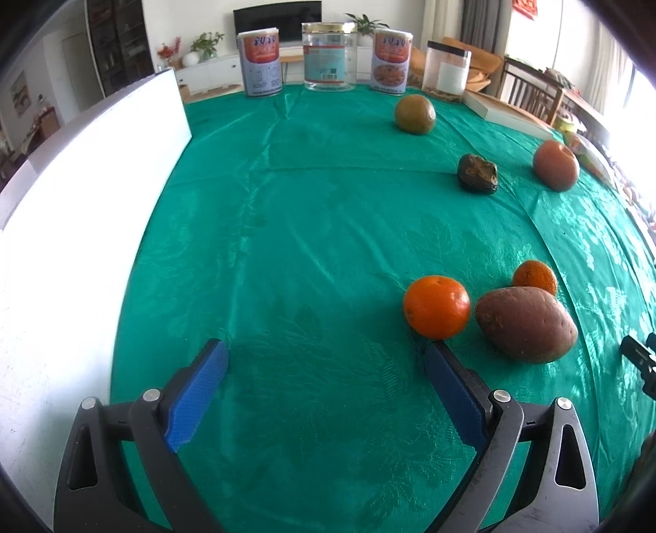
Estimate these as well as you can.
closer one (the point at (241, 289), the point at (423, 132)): the point at (241, 289)
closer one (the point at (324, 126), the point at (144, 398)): the point at (144, 398)
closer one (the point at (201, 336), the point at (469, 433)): the point at (469, 433)
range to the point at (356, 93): 330 mm
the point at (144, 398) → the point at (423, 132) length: 316 mm
